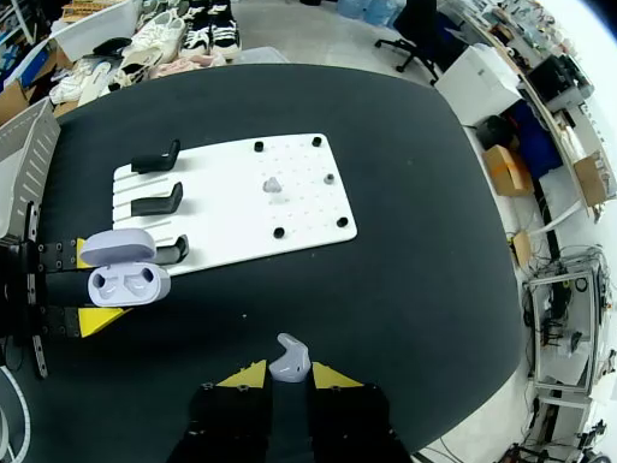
**Question:** Estimate the camera's range to the table at x=405, y=266. [cm]
**Answer:** It's 33.5 centimeters away.

**Question:** How far back from the lens is the board at x=225, y=219? [cm]
**Answer:** 28.3 centimeters, roughly.

**Question:** distance camera the point at x=171, y=391
[cm]
**Answer:** 21.5 centimeters.

**Question:** From the camera's point of view, which is nearer: the open case at x=130, y=280 or the point at x=250, y=224?
**Answer:** The open case at x=130, y=280 is closest.

